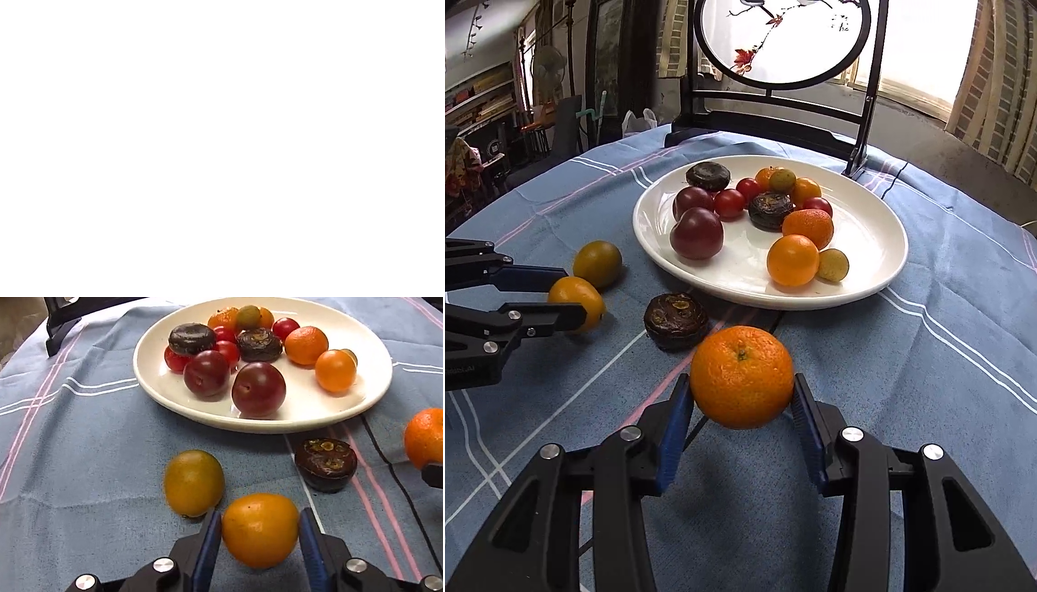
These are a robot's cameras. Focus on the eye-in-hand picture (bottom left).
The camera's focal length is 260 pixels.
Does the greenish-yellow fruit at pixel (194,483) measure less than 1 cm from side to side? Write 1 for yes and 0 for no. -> 0
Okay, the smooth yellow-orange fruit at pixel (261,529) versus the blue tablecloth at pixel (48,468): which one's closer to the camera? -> The smooth yellow-orange fruit is closer to the camera.
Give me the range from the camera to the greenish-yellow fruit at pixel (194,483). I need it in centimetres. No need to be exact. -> That's 14 cm.
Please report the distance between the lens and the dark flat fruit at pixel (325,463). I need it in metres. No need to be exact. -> Roughly 0.16 m from the viewpoint.
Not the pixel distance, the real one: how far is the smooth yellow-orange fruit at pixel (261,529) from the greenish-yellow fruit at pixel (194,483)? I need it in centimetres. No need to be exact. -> Roughly 5 cm in a straight line.
